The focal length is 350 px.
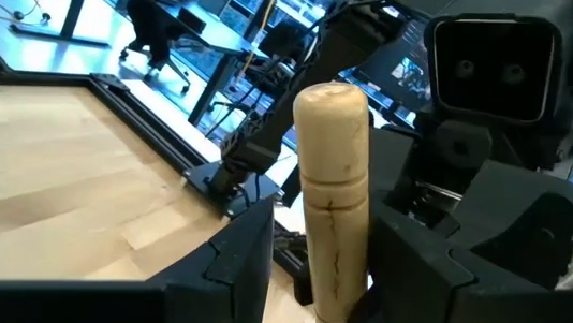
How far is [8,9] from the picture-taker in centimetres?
256.0

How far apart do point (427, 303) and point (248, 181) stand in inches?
24.25

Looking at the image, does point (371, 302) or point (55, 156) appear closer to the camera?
point (371, 302)

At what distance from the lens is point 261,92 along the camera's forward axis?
3093 mm

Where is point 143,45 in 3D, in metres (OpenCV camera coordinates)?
(-1.279, -1.035, 3.057)

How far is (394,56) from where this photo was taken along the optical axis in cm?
110.5

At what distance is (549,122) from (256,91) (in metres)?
3.054

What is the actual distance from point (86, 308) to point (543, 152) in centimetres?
16.7

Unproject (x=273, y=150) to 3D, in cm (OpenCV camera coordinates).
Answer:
(-2.3, -1.8, 57.9)

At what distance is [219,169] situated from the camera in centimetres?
62.7

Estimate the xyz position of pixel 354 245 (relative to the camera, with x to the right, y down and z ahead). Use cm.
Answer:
(1.8, 2.2, 9.1)

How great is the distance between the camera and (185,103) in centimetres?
303.4

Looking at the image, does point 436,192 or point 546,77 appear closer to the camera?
point 546,77

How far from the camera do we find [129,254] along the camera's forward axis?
45.0 cm

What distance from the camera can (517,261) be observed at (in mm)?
115

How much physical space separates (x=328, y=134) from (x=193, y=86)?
346.7 cm

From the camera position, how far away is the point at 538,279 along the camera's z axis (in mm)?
115

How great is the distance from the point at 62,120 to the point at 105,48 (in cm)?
298.5

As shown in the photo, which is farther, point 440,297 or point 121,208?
point 121,208

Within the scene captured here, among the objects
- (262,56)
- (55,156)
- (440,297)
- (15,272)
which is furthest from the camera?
(262,56)

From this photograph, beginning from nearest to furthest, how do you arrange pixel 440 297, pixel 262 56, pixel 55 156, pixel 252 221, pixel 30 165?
pixel 440 297 < pixel 252 221 < pixel 30 165 < pixel 55 156 < pixel 262 56

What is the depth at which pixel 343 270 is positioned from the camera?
0.094 m

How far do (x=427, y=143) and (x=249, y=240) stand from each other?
0.117 metres
